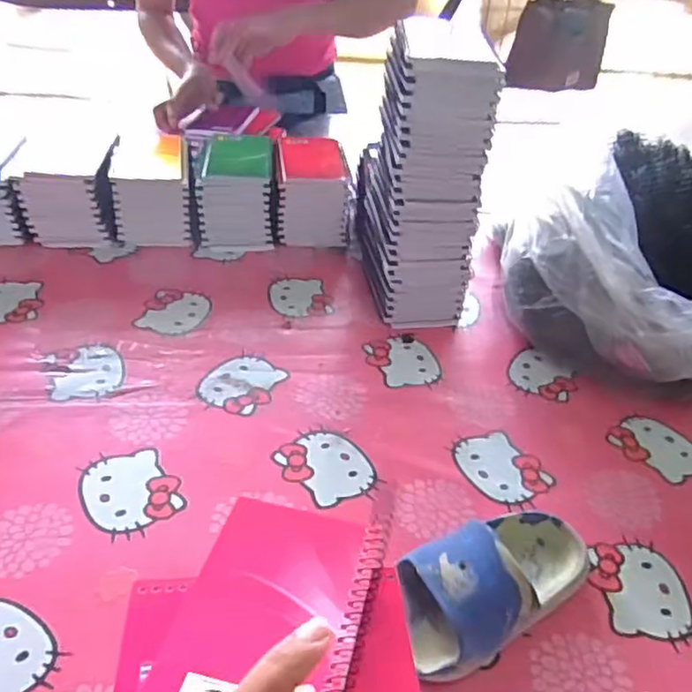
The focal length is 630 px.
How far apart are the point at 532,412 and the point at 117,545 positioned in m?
0.396

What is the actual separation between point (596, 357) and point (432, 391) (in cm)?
17.4

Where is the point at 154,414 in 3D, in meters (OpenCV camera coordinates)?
(-0.176, 0.063, 0.583)

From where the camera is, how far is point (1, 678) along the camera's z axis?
0.399m

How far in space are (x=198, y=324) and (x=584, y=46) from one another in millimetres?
1559

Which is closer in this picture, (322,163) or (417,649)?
(417,649)

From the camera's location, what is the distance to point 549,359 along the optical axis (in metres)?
0.685

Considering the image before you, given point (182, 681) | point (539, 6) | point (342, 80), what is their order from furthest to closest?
1. point (539, 6)
2. point (342, 80)
3. point (182, 681)

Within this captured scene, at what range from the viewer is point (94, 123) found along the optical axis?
1.354 m

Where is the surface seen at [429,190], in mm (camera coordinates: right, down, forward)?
(83, -155, 628)

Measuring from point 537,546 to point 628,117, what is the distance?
1309 mm

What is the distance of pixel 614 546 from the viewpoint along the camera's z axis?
51.1 centimetres

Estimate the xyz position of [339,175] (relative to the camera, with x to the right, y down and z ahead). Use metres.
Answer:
(-0.009, -0.221, 0.817)

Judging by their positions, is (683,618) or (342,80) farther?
(342,80)

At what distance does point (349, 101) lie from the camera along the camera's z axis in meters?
1.320

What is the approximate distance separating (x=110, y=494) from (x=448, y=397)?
1.063 ft

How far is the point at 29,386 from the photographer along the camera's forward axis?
1.960 feet

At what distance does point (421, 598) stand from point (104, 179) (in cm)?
58.8

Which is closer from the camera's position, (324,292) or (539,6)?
(324,292)

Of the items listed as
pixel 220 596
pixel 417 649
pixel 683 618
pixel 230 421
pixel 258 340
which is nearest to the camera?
pixel 220 596

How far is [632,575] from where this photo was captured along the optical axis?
493 mm

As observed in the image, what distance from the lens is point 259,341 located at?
2.236 feet

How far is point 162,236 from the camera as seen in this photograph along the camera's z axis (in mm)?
807
